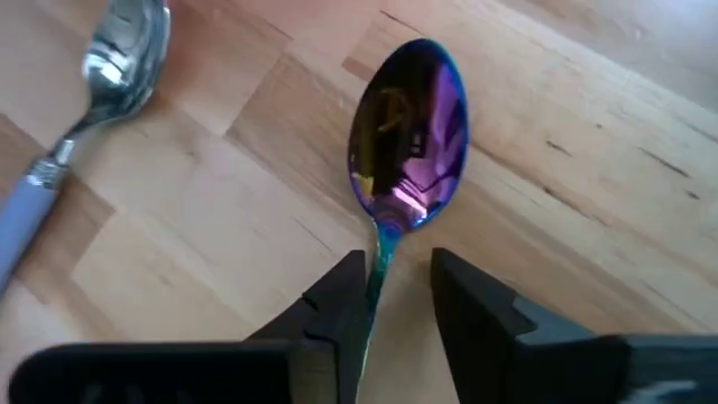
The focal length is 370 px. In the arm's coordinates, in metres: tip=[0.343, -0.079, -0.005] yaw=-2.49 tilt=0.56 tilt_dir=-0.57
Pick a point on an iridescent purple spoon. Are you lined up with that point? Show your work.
Iridescent purple spoon: pixel (408, 134)
Where the gripper would land: (403, 264)
Error right in the picture ≈ 0.004 m
Error up in the picture ≈ 0.036 m
Picture right, in the arm's axes = (cos(yaw), sin(yaw)) = (cos(-2.49), sin(-2.49)) = (-0.795, -0.606)
Picture up, in the arm's axes = (-sin(yaw), cos(yaw)) = (0.606, -0.795)
Move = error right × picture right + error up × picture up = 0.004 × (-0.795, -0.606) + 0.036 × (0.606, -0.795) = (0.019, -0.031) m
Goal = tip + move = (0.343, -0.079) + (0.019, -0.031) = (0.362, -0.110) m
Length of the move = √(0.019² + (-0.031)²) = 0.036 m
Lined up (within 0.02 m)? 0.036 ≥ 0.02, so no
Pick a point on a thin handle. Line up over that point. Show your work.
Thin handle: pixel (379, 264)
Where the gripper would land: (403, 264)
Error right in the picture ≈ -0.007 m
Error up in the picture ≈ 0.000 m
Picture right, in the arm's axes = (cos(yaw), sin(yaw)) = (cos(-2.49), sin(-2.49)) = (-0.795, -0.606)
Picture up, in the arm's axes = (-sin(yaw), cos(yaw)) = (0.606, -0.795)
Move = error right × picture right + error up × picture up = -0.007 × (-0.795, -0.606) + 0.000 × (0.606, -0.795) = (0.006, 0.004) m
Goal = tip + move = (0.343, -0.079) + (0.006, 0.004) = (0.349, -0.075) m
Length of the move = √(0.006² + 0.004²) = 0.007 m
Lined up before moving (within 0.02 m)? 0.007 < 0.02, so yes
